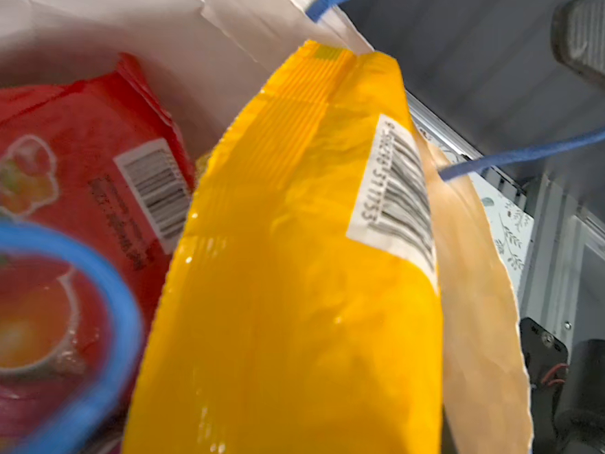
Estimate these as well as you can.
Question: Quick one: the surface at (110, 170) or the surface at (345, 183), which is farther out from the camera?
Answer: surface at (110, 170)

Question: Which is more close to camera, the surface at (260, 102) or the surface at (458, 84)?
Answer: surface at (260, 102)

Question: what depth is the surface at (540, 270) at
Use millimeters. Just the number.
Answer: 544

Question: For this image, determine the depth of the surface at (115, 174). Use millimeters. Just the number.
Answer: 235

